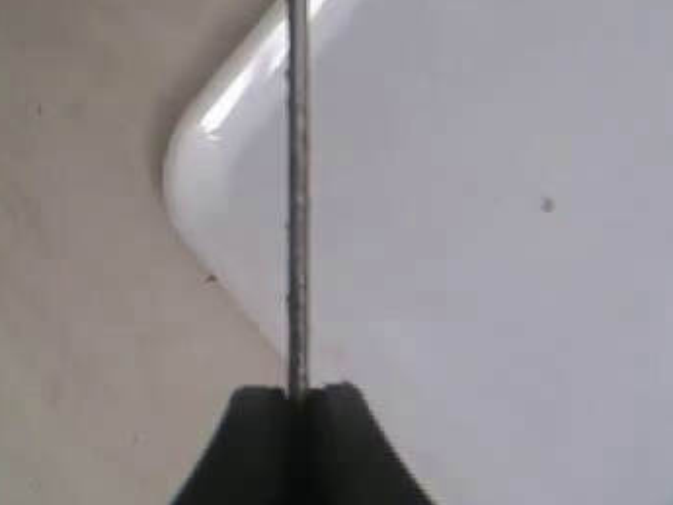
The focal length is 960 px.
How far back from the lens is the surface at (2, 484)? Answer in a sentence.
In camera coordinates, the surface at (2, 484) has a depth of 30.8 cm.
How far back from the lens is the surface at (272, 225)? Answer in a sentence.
In camera coordinates, the surface at (272, 225) has a depth of 28.3 cm.
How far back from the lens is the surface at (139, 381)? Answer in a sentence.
In camera coordinates, the surface at (139, 381) has a depth of 29.3 cm.
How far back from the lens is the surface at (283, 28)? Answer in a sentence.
In camera coordinates, the surface at (283, 28) has a depth of 29.1 cm.
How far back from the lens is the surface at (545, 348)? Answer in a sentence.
In camera coordinates, the surface at (545, 348) has a depth of 24.3 cm.
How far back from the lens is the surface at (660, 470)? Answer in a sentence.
In camera coordinates, the surface at (660, 470) has a depth of 22.7 cm.
